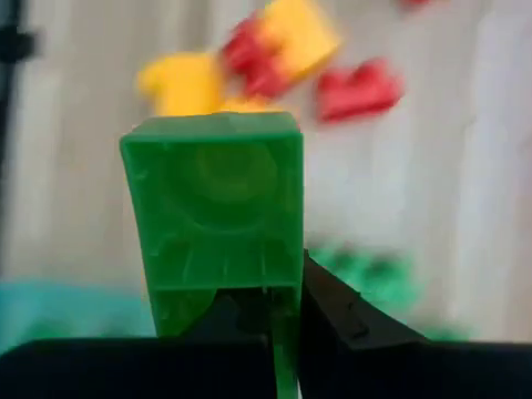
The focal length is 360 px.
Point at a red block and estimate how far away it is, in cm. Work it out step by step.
Location: (361, 92)
Endpoints: (317, 97), (399, 83)
Size in the image = sqrt((399 - 317)^2 + (97 - 83)^2) = 83 px
Real size ≈ 6.7 cm
Depth = focal length * real size / size in the image = 360 * 6.7 / 83 = 29.1 cm
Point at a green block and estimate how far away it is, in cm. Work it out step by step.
Location: (214, 164)
Endpoints: (143, 256), (302, 254)
Size in the image = sqrt((302 - 143)^2 + (256 - 254)^2) = 159 px
Real size ≈ 3.4 cm
Depth = focal length * real size / size in the image = 360 * 3.4 / 159 = 7.7 cm
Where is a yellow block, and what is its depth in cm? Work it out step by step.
Location: (182, 82)
Endpoints: (137, 84), (223, 84)
Size in the image = 223 - 137 = 86 px
Real size ≈ 7.9 cm
Depth = focal length * real size / size in the image = 360 * 7.9 / 86 = 33.1 cm
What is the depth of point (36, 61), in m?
0.35
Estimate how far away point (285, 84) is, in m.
0.31
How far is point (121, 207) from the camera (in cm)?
34.1
